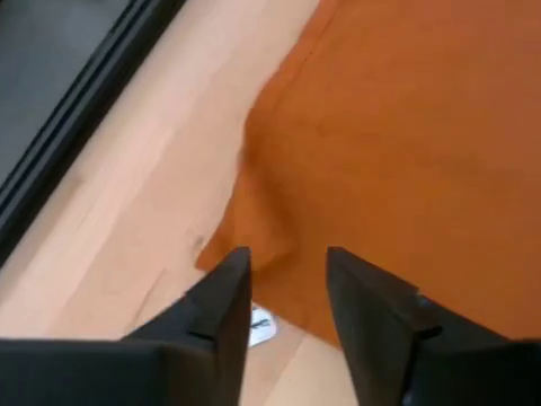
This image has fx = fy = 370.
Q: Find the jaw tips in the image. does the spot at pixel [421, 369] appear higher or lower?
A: lower
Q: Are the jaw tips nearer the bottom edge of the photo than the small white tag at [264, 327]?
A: no
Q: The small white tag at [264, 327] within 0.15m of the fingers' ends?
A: yes
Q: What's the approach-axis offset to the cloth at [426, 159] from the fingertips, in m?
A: 0.099
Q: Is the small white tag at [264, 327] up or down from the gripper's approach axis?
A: down
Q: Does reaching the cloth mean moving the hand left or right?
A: right
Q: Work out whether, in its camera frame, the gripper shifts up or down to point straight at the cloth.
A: up
